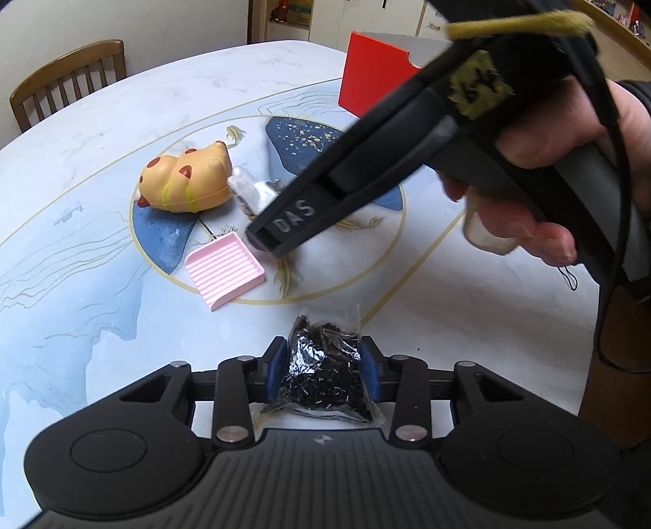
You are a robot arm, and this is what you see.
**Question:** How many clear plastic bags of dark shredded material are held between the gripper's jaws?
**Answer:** One

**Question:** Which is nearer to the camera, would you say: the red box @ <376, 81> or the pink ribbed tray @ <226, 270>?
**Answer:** The pink ribbed tray is nearer the lens.

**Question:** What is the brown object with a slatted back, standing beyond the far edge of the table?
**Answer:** It is a wooden chair.

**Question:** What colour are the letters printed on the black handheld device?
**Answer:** White or light grey

